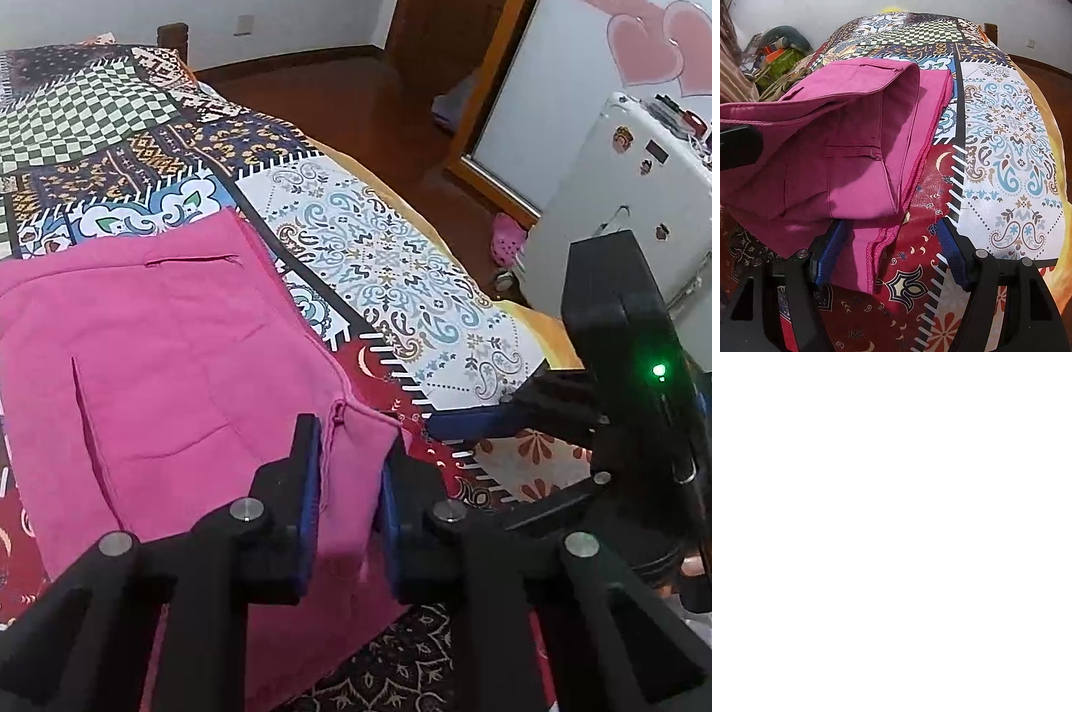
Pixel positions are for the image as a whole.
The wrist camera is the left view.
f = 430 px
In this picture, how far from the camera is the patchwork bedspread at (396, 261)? around 31.2 centimetres
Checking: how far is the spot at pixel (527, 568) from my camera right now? around 6.8 centimetres
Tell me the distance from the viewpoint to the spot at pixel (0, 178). around 27.7 centimetres
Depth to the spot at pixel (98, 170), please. around 33.2 centimetres
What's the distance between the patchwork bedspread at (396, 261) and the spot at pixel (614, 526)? around 24.0 centimetres
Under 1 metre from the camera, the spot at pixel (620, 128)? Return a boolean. true
